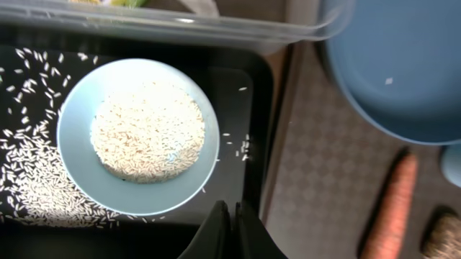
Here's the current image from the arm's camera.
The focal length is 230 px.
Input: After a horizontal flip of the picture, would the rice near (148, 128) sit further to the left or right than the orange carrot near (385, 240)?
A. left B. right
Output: B
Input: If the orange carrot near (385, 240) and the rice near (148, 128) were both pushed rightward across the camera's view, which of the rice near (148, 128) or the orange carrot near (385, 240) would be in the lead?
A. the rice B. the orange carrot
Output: B
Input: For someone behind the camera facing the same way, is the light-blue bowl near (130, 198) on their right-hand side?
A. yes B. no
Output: B
